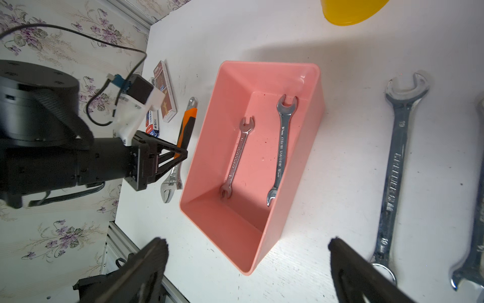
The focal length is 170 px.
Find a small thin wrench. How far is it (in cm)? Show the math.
Location: (246, 127)
Edge pixels: (224, 197), (247, 124)
Size in pixels = √((247 - 224)² + (197 - 124)²) = 77 px
Actual size ≈ 13.9 cm
Depth = focal length × actual size / size in pixels = 170 × 13.9 / 77 = 30.7 cm
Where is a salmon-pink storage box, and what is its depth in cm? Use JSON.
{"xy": [242, 225], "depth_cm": 28.6}
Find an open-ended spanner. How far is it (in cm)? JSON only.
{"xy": [404, 100], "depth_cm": 19.4}
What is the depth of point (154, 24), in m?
0.634
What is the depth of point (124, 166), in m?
0.237
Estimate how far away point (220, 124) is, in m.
0.301
